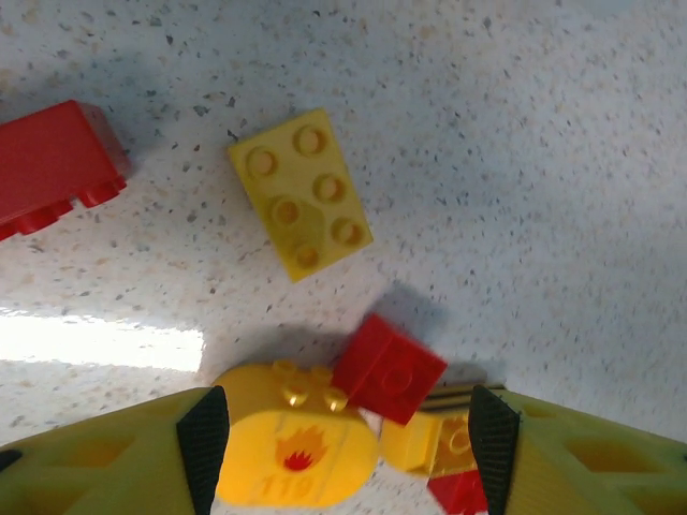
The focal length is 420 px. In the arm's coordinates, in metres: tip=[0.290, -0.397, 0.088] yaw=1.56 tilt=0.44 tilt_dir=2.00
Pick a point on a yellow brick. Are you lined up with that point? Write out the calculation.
Yellow brick: at (292, 171)
Spot straight below the gripper: (274, 296)
Gap right in the picture: about 0.003 m
Gap up in the picture: about 0.048 m
Picture right, in the arm's axes = (cos(yaw), sin(yaw)) = (cos(1.56), sin(1.56)) = (0.011, 1.000)
Picture up, in the arm's axes = (-sin(yaw), cos(yaw)) = (-1.000, 0.011)
Move = gap right * picture right + gap up * picture up = 0.003 * (0.011, 1.000) + 0.048 * (-1.000, 0.011) = (-0.048, 0.004) m
Target = tip + move = (0.290, -0.397) + (-0.048, 0.004) = (0.242, -0.393) m
Distance to move = sqrt((-0.048)^2 + 0.004^2) = 0.048 m
Lined up (within 0.02 m)? 0.048 >= 0.02, so no
